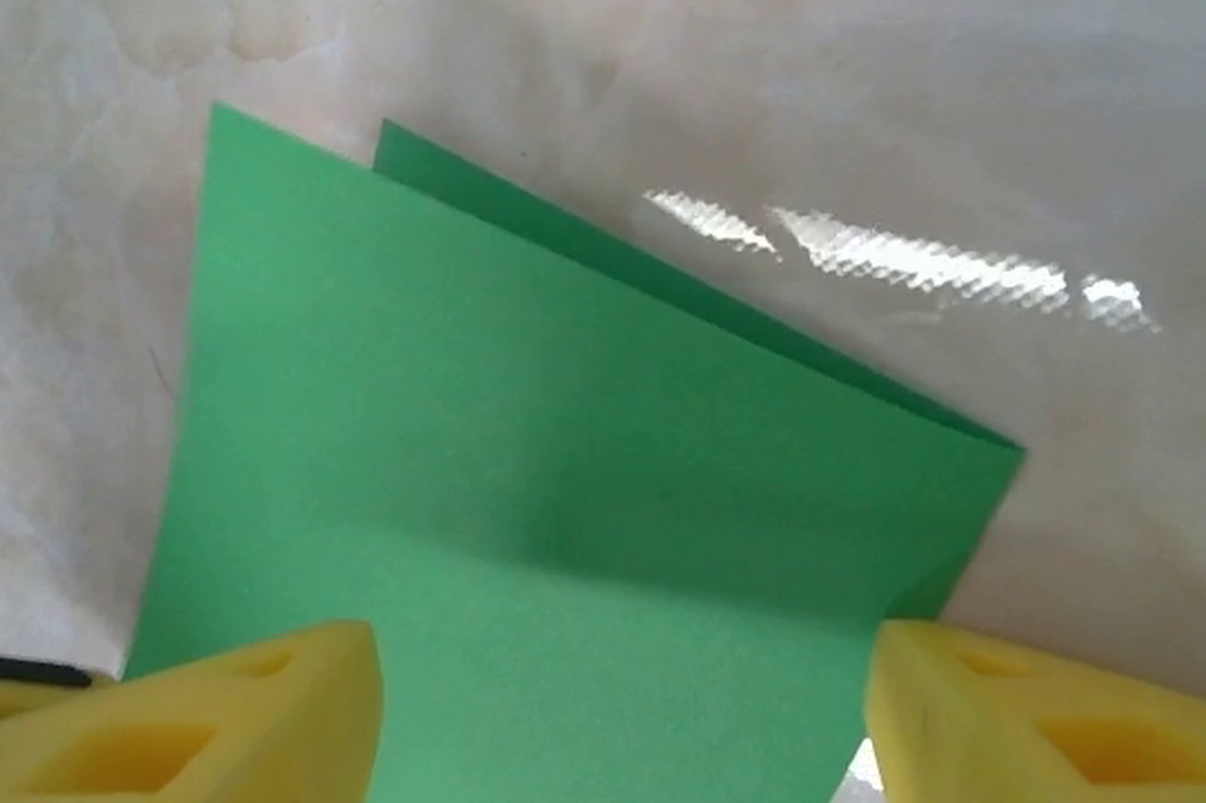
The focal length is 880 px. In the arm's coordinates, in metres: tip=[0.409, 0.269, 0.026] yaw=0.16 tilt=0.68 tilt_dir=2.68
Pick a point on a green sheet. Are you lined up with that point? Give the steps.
Green sheet: at (626, 539)
Going straight down, the gripper lands at: (689, 620)
Error right in the image ≈ -0.009 m
Error up in the image ≈ 0.009 m
Image right, in the arm's axes = (cos(yaw), sin(yaw)) = (cos(0.16), sin(0.16)) = (0.987, 0.159)
Image up, in the arm's axes = (-sin(yaw), cos(yaw)) = (-0.159, 0.987)
Move = error right · image right + error up · image up = -0.009 · (0.987, 0.159) + 0.009 · (-0.159, 0.987) = (-0.010, 0.007) m
New position = tip + move = (0.409, 0.269) + (-0.010, 0.007) = (0.399, 0.276) m
Length of the move = √((-0.010)² + 0.007²) = 0.012 m
Lined up (within 0.02 m)? 0.012 < 0.02, so yes
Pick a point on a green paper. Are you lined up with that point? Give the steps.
Green paper: at (412, 161)
Going straight down, the gripper lands at: (689, 620)
Error right in the image ≈ -0.045 m
Error up in the image ≈ 0.057 m
Image right, in the arm's axes = (cos(yaw), sin(yaw)) = (cos(0.16), sin(0.16)) = (0.987, 0.159)
Image up, in the arm's axes = (-sin(yaw), cos(yaw)) = (-0.159, 0.987)
Move = error right · image right + error up · image up = -0.045 · (0.987, 0.159) + 0.057 · (-0.159, 0.987) = (-0.053, 0.049) m
New position = tip + move = (0.409, 0.269) + (-0.053, 0.049) = (0.356, 0.318) m
Length of the move = √((-0.053)² + 0.049²) = 0.072 m
Lined up (within 0.02 m)? 0.072 ≥ 0.02, so no
